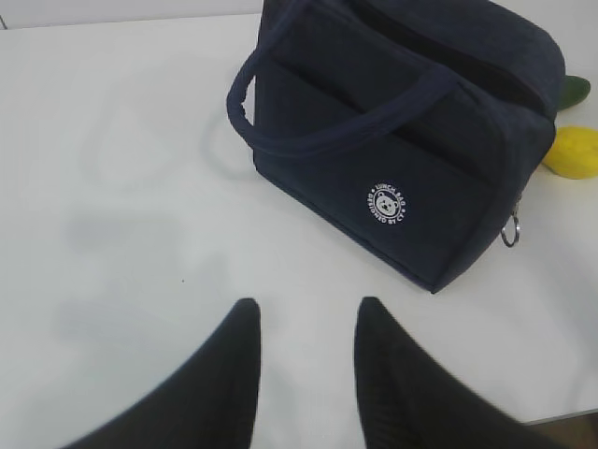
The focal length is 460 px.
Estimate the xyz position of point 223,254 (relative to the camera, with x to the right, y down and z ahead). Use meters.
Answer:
(-0.071, 0.043, 0.434)

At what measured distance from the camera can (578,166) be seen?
1.632 ft

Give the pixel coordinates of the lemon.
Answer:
[575,152]

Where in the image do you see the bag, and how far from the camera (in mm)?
[402,140], 332 mm

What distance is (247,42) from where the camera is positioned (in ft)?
2.059

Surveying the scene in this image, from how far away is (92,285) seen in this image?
1.358 ft

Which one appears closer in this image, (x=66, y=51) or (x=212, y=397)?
(x=212, y=397)

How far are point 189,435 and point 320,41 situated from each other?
0.317 metres

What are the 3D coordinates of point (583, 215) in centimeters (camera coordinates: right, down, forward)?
(28.9, 0.7, 47.2)

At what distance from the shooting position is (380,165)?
1.185ft

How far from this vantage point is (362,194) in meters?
0.398

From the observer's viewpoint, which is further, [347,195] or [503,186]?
[347,195]

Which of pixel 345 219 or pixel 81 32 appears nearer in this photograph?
pixel 345 219

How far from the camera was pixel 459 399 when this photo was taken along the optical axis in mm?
75

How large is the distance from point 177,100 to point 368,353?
0.513 m

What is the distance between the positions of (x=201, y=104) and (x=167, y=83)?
59 mm

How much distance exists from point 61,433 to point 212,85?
1.315 feet

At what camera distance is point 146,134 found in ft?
1.718

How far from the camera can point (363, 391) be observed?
105 mm
